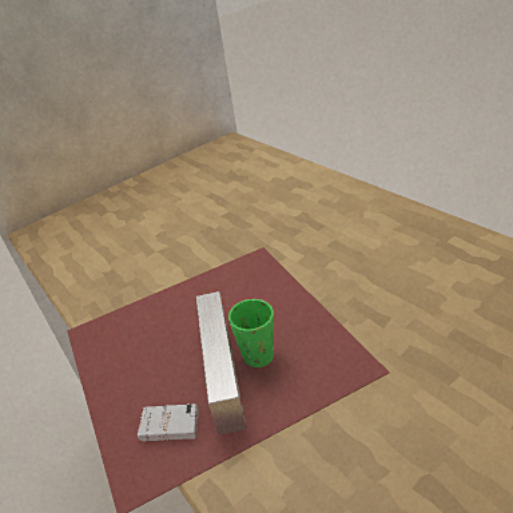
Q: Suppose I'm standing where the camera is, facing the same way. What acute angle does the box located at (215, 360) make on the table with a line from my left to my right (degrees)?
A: 80
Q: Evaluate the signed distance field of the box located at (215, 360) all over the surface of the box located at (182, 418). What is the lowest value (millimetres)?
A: 17
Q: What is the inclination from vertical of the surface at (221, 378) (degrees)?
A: 90
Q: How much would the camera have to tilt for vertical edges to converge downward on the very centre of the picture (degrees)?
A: 53
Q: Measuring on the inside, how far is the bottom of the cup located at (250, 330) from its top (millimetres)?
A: 59
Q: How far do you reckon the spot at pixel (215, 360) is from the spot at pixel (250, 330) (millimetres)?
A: 47
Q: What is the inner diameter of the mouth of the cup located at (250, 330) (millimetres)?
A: 44
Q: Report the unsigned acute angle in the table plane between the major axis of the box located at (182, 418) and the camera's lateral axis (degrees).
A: 0
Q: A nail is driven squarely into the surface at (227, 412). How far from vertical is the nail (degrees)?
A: 90
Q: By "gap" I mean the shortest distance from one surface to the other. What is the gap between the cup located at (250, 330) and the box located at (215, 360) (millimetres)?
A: 6
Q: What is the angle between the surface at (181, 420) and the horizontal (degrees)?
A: 0
